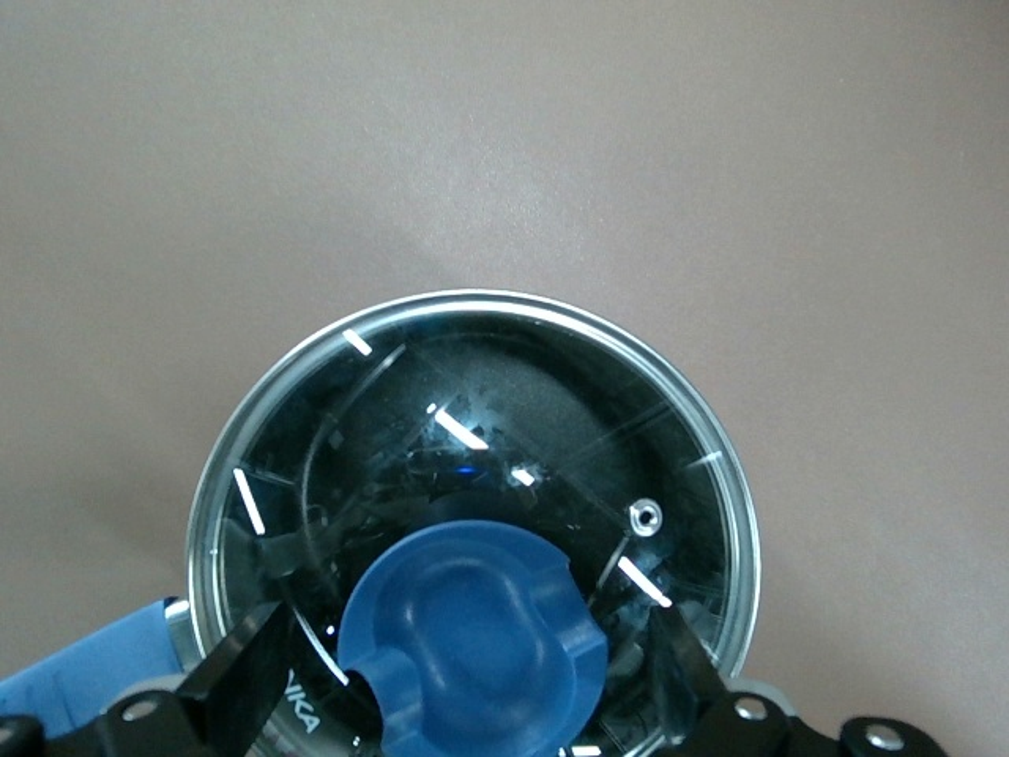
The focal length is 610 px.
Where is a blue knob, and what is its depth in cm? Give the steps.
Pixel: (472, 633)
Opposite edges: (339, 638), (606, 638)
Apparent size = 606 - 339 = 267 px
True size: about 6.1 cm
Distance from the camera = focal length * true size / apparent size = 610 * 6.1 / 267 = 13.9 cm
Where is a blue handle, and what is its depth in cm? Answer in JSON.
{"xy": [89, 677], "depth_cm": 18.3}
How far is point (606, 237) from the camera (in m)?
0.264
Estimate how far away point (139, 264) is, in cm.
25.6
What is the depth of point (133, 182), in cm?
25.3
